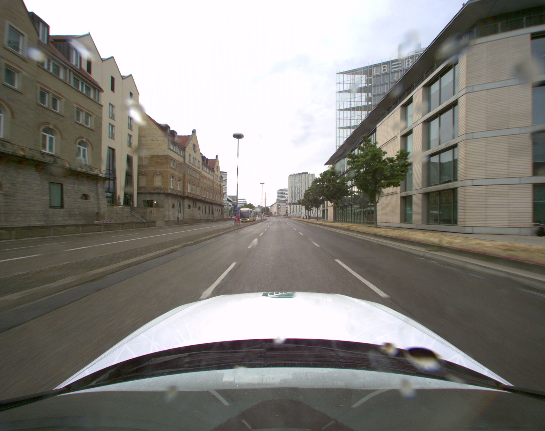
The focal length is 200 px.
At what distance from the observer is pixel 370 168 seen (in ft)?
61.1

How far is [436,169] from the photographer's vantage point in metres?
20.0

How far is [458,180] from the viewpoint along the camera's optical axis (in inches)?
659

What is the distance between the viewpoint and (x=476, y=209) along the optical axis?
625 inches

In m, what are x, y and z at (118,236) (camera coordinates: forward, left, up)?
(17.19, 13.30, -1.80)

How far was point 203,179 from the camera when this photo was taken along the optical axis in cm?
5618

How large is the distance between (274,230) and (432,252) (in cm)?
1595

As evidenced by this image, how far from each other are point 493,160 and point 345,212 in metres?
30.4

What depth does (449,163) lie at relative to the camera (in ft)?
61.1

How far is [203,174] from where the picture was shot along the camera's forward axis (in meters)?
56.0

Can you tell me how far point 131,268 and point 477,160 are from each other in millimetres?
23057

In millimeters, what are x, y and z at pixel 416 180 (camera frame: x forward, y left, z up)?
(22003, -15096, 3649)

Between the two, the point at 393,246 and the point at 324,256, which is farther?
the point at 393,246

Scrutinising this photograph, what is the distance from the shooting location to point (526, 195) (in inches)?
585

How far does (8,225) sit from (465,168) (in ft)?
115

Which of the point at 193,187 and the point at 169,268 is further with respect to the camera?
the point at 193,187

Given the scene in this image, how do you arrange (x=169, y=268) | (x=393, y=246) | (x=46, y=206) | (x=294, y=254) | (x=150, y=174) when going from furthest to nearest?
(x=150, y=174) > (x=46, y=206) > (x=393, y=246) > (x=294, y=254) > (x=169, y=268)

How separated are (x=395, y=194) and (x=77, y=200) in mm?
35794

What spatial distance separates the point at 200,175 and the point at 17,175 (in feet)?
123

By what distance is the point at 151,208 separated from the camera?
3379cm

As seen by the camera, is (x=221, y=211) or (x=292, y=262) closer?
(x=292, y=262)

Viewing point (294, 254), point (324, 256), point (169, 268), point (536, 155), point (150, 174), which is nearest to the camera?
point (169, 268)

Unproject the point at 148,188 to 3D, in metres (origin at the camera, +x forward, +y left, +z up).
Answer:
(38.31, 24.02, 4.83)
